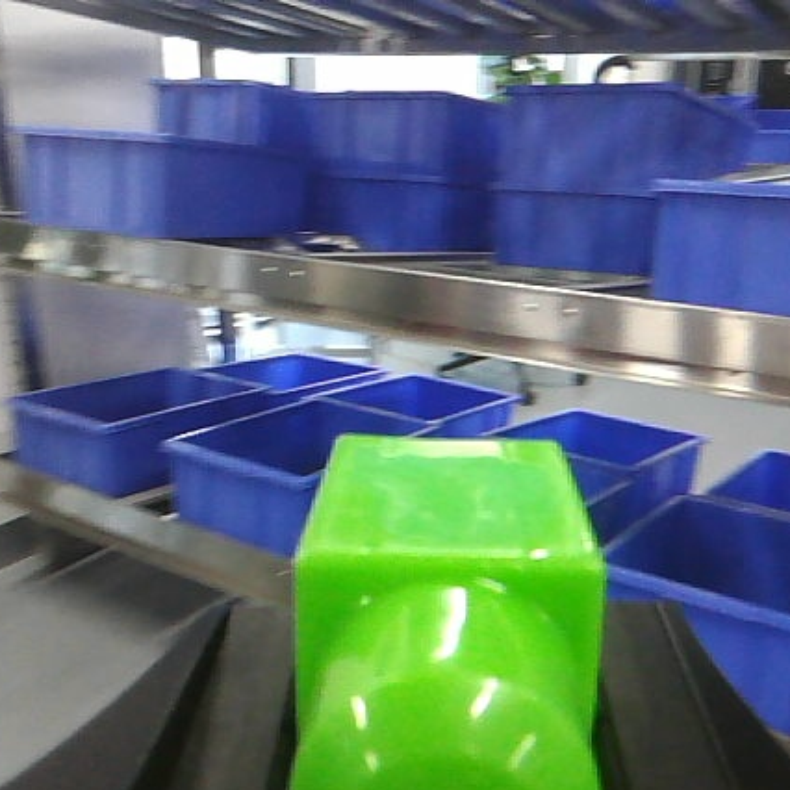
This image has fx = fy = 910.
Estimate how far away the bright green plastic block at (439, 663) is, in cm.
9.0
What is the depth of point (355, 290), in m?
1.353
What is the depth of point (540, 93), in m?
1.547
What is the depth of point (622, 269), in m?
1.609
